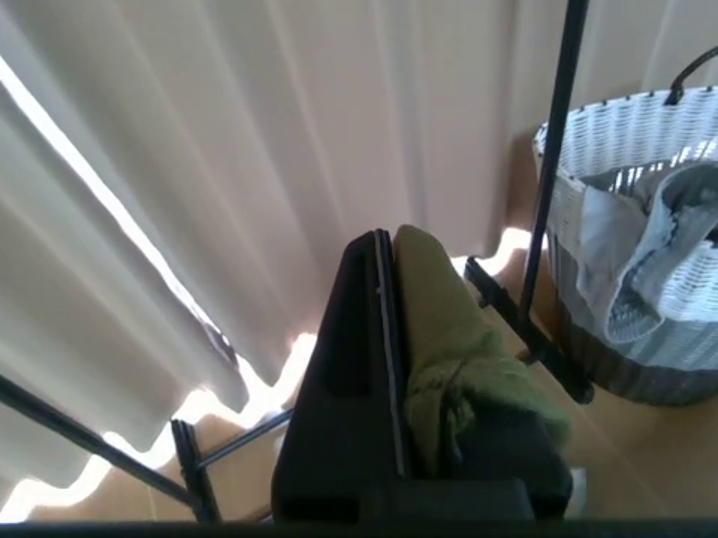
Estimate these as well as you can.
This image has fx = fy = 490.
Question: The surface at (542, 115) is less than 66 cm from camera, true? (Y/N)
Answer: N

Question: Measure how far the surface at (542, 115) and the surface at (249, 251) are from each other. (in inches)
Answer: About 22 in

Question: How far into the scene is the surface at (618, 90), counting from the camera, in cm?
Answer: About 91 cm

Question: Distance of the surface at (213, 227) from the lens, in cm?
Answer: About 73 cm

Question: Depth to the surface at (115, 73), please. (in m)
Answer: About 0.53 m

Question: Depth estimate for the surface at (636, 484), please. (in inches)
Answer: About 33 in

